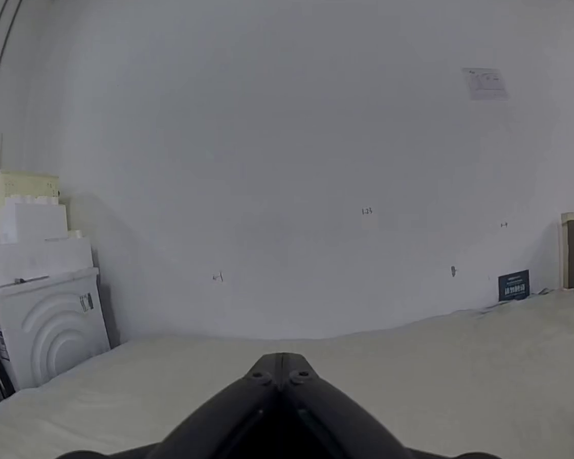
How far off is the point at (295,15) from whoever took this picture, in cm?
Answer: 113.4cm
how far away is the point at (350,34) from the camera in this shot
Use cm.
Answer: 110.3cm
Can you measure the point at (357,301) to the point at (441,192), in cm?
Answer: 55.8cm
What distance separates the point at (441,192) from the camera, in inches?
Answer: 42.1in
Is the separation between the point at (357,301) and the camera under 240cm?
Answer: yes
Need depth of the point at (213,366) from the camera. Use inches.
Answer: 34.0in
